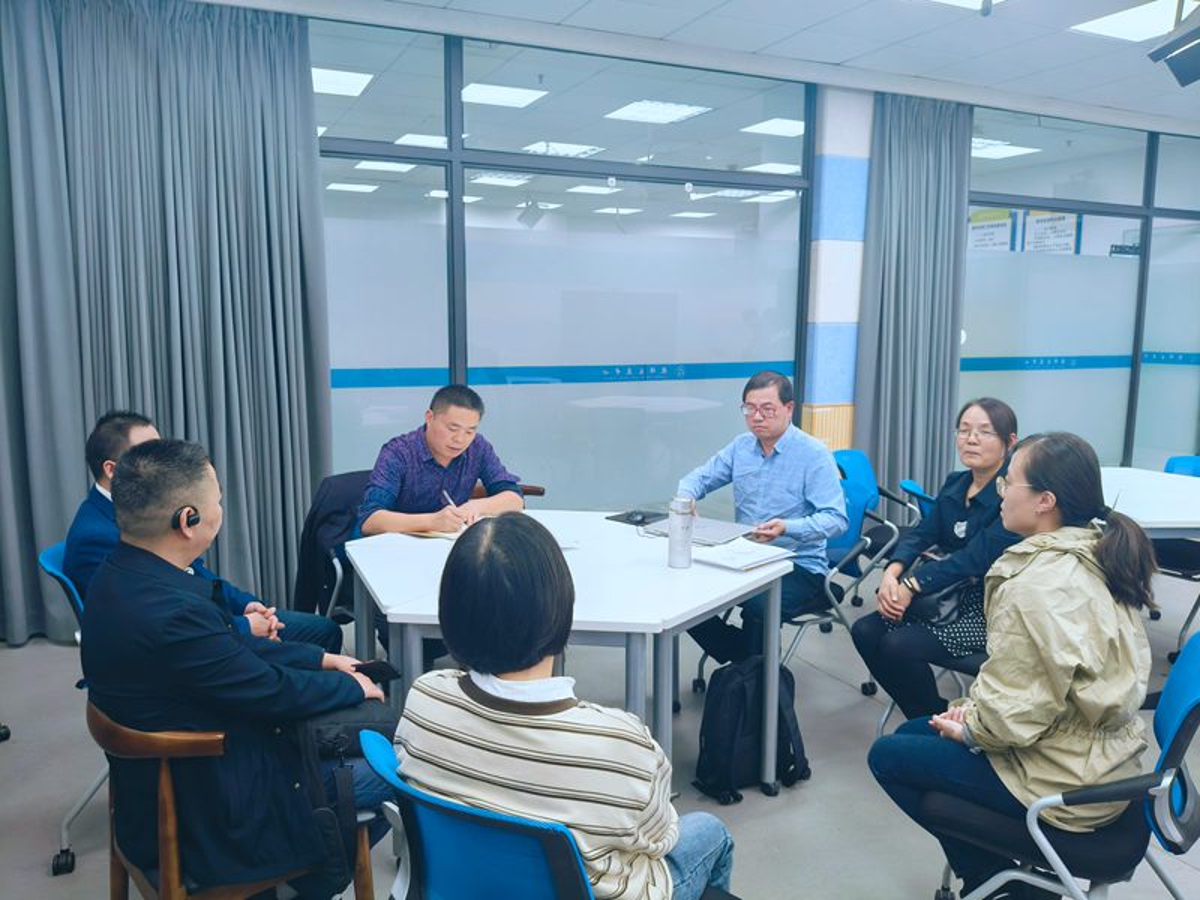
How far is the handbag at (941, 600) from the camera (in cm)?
299.2
